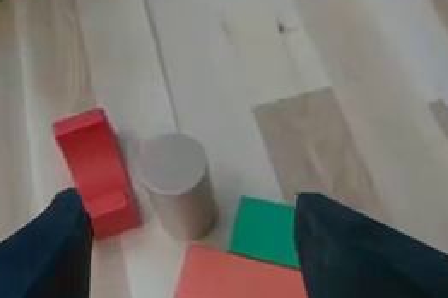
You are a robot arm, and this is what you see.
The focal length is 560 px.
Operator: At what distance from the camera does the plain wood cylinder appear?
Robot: It's roughly 236 mm from the lens.
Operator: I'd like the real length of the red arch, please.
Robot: close to 65 mm
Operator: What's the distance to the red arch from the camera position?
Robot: Roughly 300 mm.
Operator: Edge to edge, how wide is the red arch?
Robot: Looks like 30 mm.
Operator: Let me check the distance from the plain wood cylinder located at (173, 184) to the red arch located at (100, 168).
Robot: Roughly 74 mm in a straight line.
